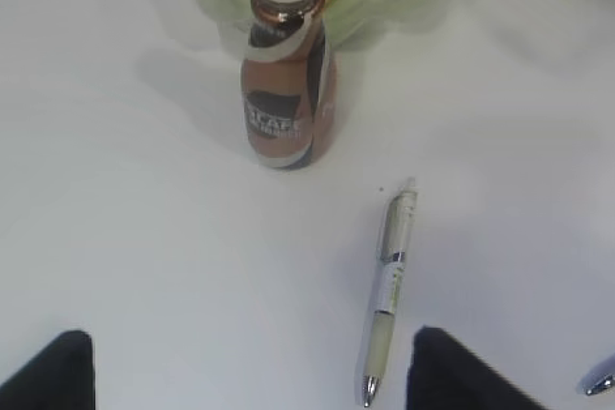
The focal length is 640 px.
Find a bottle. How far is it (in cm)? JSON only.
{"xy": [287, 73], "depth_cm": 34.5}
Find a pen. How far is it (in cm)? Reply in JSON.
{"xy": [401, 208], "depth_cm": 40.5}
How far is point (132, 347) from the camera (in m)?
0.39
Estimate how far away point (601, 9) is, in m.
0.47
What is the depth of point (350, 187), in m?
0.42
